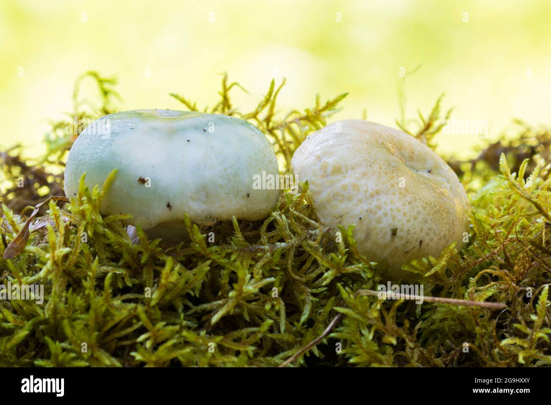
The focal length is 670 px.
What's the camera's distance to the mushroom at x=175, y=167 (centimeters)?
The mushroom at x=175, y=167 sits about 20.1 centimeters away.
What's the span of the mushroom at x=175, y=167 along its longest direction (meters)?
It comes to about 0.065 meters.
